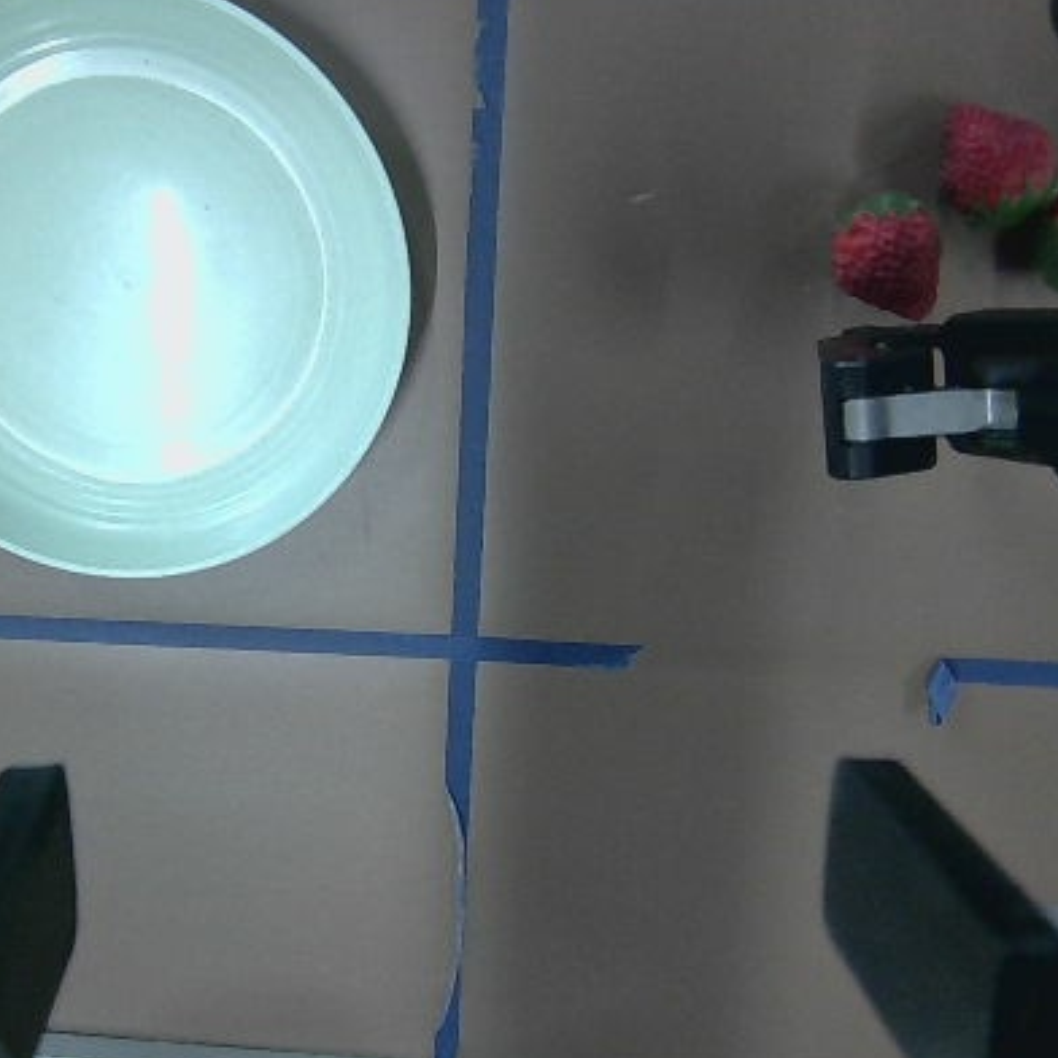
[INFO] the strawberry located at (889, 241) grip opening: 0.031 m.
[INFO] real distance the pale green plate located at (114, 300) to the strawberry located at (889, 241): 0.249 m.
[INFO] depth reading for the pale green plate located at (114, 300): 0.433 m.
